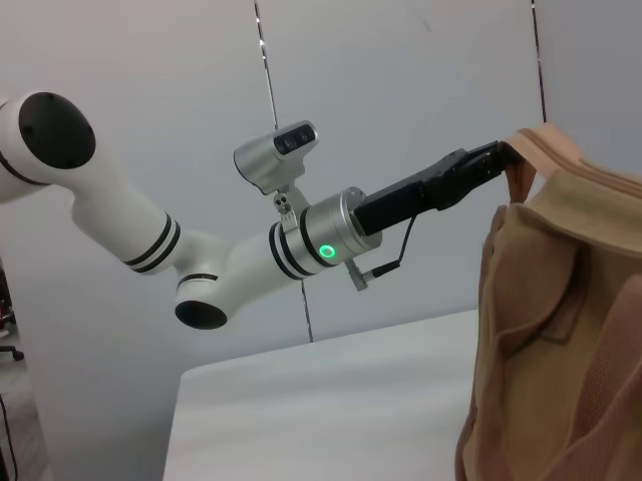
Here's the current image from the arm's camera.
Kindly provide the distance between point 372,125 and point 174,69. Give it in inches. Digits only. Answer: 11.2
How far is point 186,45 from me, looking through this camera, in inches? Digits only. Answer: 32.3
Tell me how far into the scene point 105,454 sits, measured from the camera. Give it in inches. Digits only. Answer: 34.2
